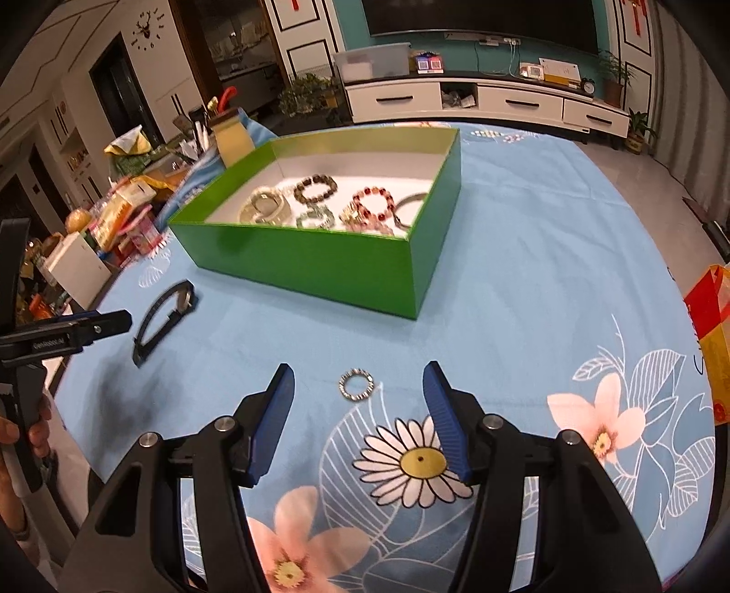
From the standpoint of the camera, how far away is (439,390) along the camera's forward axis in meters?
0.099

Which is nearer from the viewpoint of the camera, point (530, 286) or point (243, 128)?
point (530, 286)

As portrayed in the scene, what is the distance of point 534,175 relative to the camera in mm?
297

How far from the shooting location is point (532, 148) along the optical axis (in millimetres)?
354

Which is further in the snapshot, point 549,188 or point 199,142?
point 199,142

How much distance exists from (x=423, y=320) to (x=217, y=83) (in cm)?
304.9

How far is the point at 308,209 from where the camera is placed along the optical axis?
1.065 feet

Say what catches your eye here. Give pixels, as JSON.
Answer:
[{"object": "small silver ring", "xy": [356, 384]}, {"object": "red bag", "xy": [711, 319]}]

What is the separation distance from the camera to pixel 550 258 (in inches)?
8.20

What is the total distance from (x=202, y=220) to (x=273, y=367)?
219 mm

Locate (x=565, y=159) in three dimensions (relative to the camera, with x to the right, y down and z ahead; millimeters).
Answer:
(326, -218, 318)

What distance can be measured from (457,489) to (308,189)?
14.55 inches

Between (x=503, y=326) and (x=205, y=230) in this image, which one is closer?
(x=503, y=326)

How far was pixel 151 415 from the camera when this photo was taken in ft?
0.606

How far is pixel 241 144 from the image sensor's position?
0.436 m

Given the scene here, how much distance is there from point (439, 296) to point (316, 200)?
0.206 meters

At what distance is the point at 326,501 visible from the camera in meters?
0.131

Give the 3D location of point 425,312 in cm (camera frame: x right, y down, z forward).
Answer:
(4.8, 1.1, 20.3)
